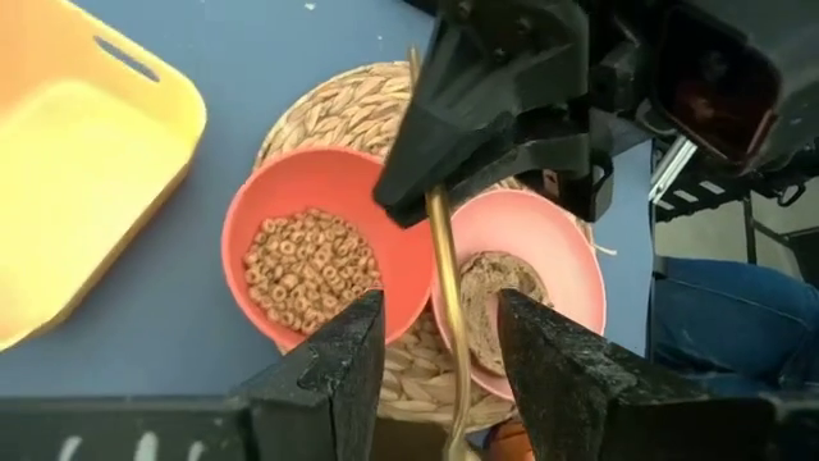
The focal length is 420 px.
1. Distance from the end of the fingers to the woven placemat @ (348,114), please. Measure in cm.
32.6
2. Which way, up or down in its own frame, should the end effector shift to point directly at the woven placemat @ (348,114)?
up
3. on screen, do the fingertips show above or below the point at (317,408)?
above
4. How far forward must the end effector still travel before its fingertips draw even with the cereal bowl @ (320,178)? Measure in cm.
22.3
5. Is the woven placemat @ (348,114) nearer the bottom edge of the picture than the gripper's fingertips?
no
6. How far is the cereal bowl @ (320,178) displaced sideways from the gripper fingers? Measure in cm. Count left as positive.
8.3
